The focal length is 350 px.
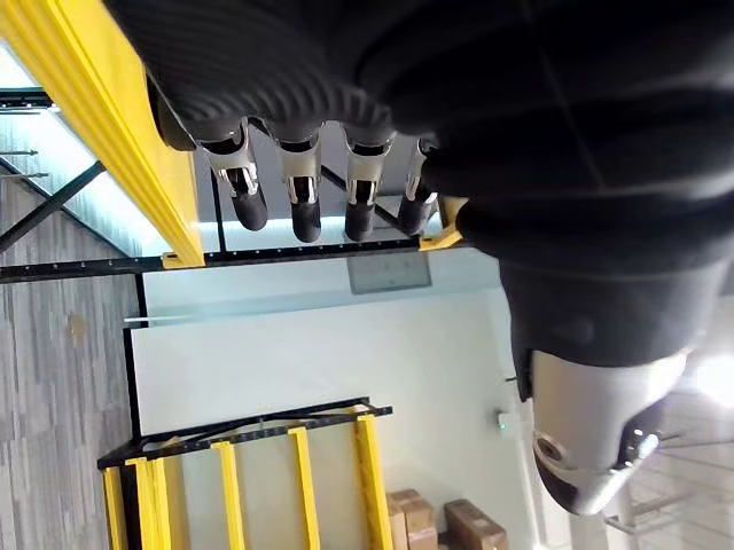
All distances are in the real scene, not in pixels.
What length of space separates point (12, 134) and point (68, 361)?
2.825 ft

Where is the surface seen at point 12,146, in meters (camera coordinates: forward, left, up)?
(1.064, 1.132, 0.432)

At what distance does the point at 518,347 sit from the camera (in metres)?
0.078

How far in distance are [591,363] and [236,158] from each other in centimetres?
12.8

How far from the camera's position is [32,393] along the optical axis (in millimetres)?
1180

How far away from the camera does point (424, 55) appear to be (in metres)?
0.045

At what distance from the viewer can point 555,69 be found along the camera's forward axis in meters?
0.039

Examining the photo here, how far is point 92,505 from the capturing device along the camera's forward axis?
1448mm

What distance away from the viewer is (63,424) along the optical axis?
52.49 inches

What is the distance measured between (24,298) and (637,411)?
1688mm

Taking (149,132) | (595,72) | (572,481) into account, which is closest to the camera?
(595,72)

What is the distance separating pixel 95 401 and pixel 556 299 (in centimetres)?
207.0

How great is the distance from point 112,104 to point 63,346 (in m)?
1.508

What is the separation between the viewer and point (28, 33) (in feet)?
0.826

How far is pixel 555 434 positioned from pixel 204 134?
12.9 cm

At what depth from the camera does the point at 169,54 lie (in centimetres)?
5.8

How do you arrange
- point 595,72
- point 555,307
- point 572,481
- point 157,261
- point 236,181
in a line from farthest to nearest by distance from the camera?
point 157,261
point 236,181
point 572,481
point 555,307
point 595,72

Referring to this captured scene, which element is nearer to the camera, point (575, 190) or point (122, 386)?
point (575, 190)

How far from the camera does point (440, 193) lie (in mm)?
64

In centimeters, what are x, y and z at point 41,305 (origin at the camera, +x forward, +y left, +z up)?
(128.3, 123.8, -7.5)

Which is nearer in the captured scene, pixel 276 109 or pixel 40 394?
pixel 276 109

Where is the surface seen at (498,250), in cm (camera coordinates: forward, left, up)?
(6.2, -2.2, 0.6)

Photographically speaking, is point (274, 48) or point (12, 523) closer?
point (274, 48)
